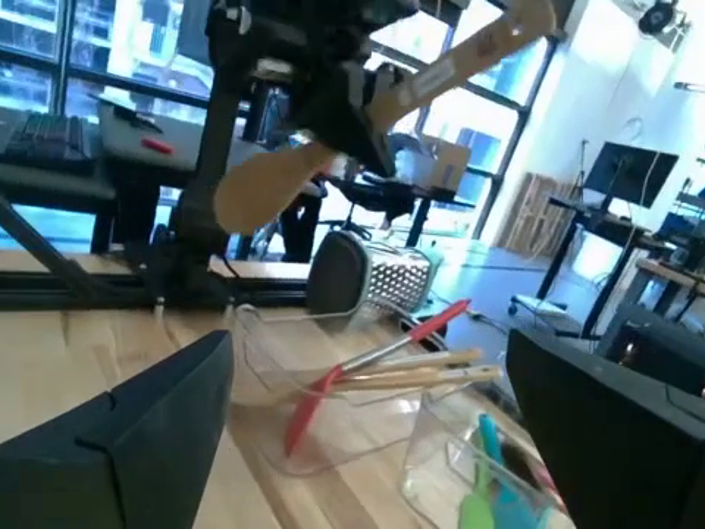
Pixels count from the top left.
Between pixel 539,177 and the wooden spoon at pixel 479,50, the one lying at greater depth is pixel 539,177.
The depth of pixel 453,121 is 4.70 metres.
Relative to the camera, pixel 610,102 is deeper than pixel 658,156 by 2.10 metres.
Weighing pixel 116,398 against pixel 645,108 for camera distance, the nearer is pixel 116,398.
The 3D distance between pixel 658,156 and the wooden spoon at pixel 479,50 comes to 3.11 metres.
Pixel 610,102 and pixel 453,121 sit about 1.71 metres from each other.
